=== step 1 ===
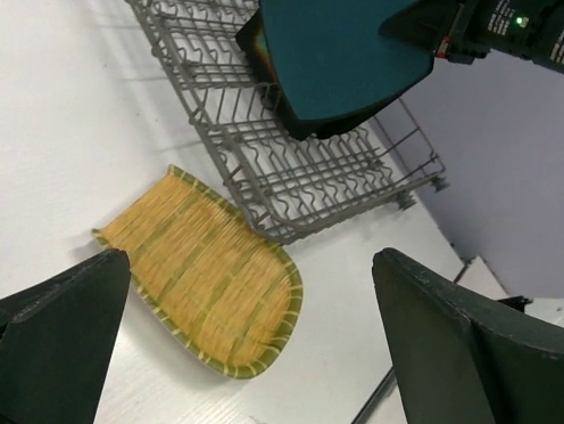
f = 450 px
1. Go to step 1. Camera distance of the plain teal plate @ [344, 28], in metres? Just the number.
0.490
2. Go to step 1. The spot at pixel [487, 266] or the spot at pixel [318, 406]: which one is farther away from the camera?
spot at pixel [487, 266]
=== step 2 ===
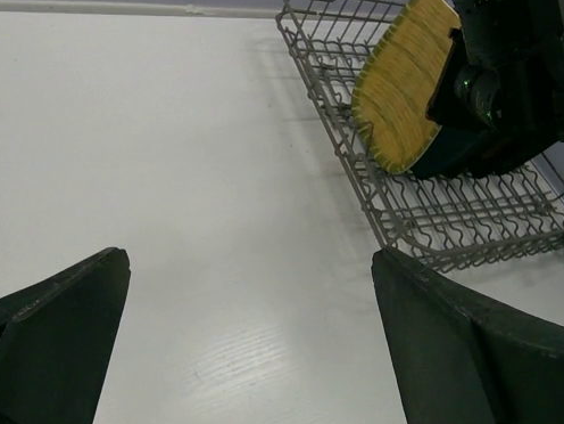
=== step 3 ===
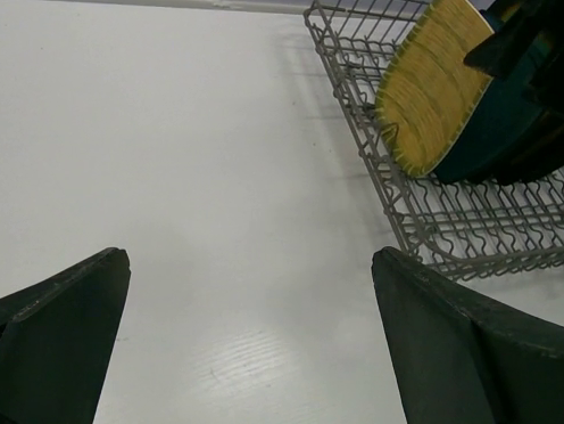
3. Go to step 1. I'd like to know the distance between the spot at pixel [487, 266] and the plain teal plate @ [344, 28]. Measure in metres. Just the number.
0.567
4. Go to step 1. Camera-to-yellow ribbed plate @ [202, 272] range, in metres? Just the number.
0.460
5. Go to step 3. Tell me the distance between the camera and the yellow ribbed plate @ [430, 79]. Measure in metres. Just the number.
0.533
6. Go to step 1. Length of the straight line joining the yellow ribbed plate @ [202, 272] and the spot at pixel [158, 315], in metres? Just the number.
0.088
